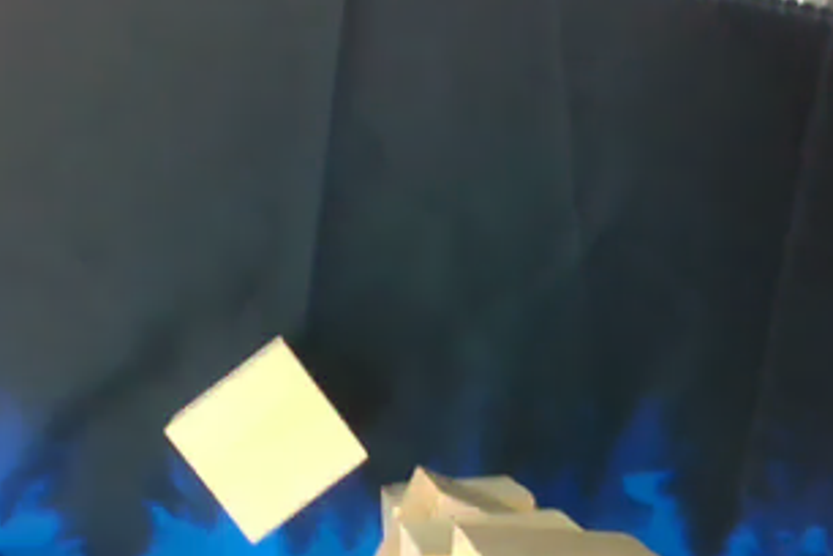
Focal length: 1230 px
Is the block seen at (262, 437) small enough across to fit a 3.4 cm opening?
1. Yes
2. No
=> 2.
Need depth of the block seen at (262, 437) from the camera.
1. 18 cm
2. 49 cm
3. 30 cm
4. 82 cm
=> 2.
